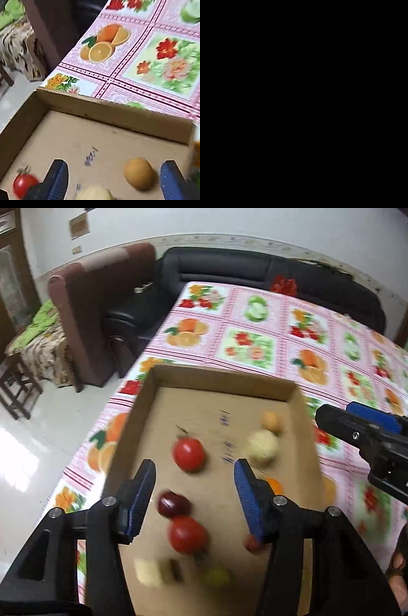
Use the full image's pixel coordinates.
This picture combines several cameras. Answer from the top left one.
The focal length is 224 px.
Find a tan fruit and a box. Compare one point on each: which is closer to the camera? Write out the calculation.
Tan fruit: at (139, 174), depth ≈ 19.0 cm
Box: at (118, 112), depth ≈ 22.7 cm
Comparison: 19.0 < 22.7
Closer to the camera: tan fruit
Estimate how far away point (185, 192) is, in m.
0.086
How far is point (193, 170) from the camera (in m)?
0.197
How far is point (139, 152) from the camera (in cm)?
22.3
